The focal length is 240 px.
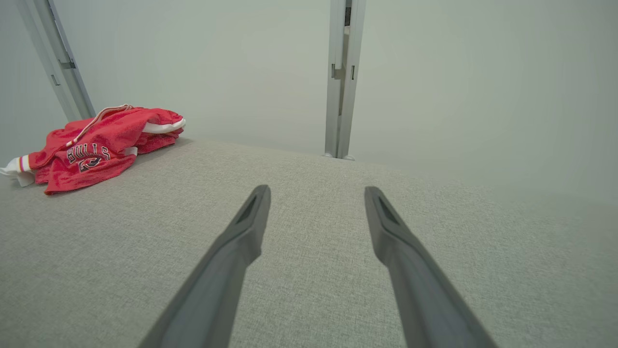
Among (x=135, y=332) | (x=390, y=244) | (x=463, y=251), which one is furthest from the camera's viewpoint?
(x=463, y=251)

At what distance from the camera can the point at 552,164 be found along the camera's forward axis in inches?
23.65

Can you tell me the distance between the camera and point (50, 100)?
0.792 m

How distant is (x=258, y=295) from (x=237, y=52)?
2.245ft

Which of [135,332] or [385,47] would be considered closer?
[135,332]

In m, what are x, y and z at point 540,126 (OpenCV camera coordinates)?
(0.574, -0.114, 0.570)

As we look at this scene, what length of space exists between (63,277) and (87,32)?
38.21 inches

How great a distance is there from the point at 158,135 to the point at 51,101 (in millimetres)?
719

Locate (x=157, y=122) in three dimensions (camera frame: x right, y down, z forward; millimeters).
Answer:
(-280, -93, 436)

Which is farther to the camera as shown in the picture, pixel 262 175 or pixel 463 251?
pixel 262 175

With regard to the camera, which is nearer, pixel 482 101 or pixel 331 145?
pixel 482 101

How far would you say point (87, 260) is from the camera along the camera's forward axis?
23.9cm

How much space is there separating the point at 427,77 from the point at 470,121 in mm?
162

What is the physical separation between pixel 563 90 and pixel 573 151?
16.4 centimetres

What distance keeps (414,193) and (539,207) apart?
0.179 meters

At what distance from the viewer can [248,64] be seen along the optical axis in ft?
2.289

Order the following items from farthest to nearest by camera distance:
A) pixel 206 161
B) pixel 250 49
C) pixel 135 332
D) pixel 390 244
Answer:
pixel 250 49 > pixel 206 161 > pixel 135 332 > pixel 390 244

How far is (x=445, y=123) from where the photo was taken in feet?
2.071

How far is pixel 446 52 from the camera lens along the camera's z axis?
55.7 cm

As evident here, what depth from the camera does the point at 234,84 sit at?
29.15 inches

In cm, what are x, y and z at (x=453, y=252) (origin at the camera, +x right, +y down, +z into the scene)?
(15.3, 8.3, 24.9)

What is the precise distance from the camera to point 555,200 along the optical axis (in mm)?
351

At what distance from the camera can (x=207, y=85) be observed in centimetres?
76.7
